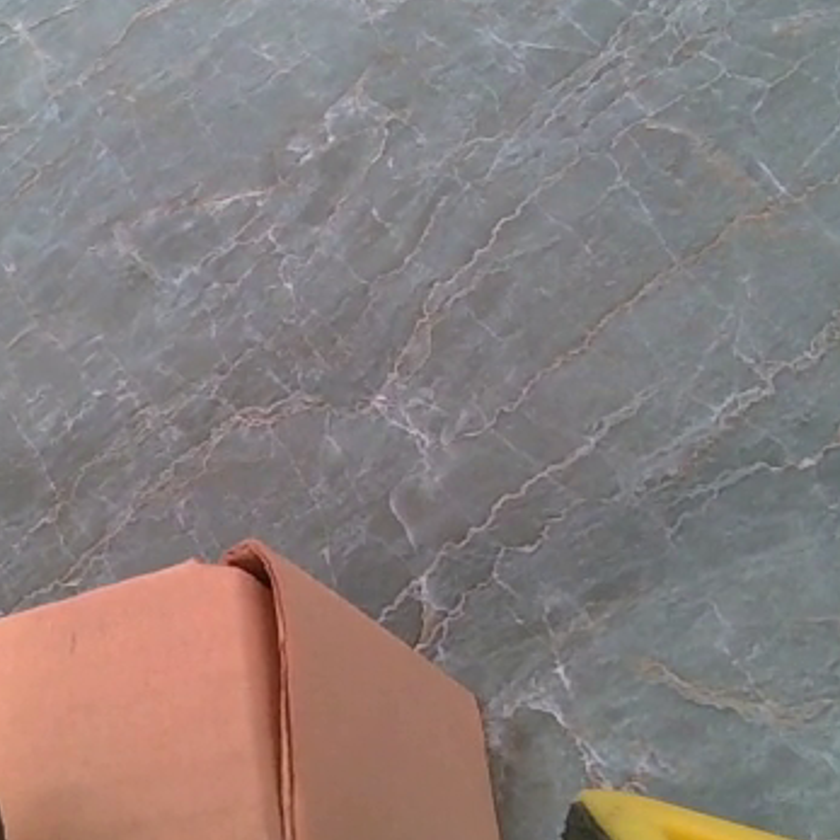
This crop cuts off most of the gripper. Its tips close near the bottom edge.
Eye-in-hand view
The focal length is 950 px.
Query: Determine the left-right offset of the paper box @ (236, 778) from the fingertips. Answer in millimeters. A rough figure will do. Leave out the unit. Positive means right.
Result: -5
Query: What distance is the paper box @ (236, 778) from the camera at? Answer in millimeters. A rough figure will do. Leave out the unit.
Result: 92
